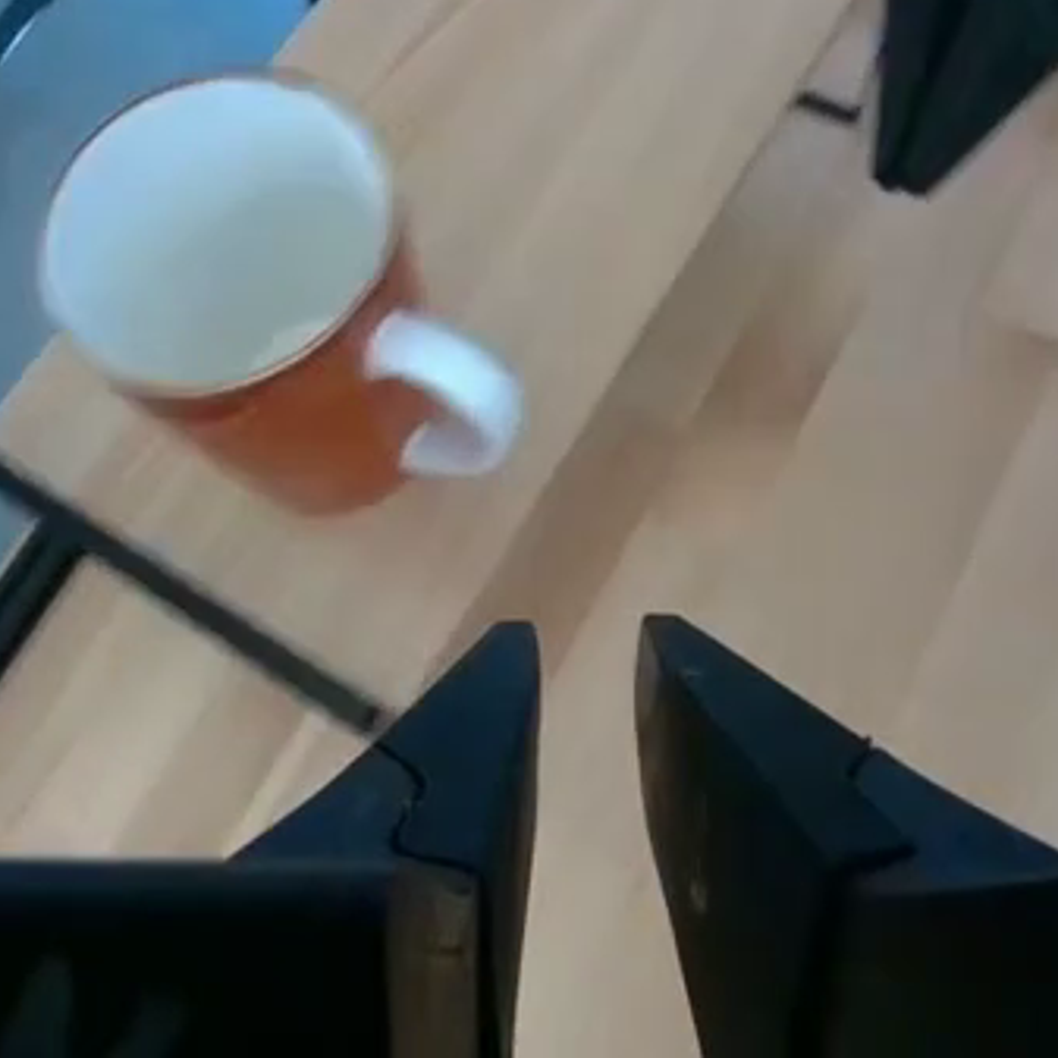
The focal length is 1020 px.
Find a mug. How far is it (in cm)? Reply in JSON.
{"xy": [233, 293], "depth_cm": 24.0}
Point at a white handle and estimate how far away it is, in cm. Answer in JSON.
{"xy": [428, 356], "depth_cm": 24.9}
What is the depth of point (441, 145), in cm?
39.4
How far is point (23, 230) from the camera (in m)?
1.641
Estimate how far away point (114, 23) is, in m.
1.767
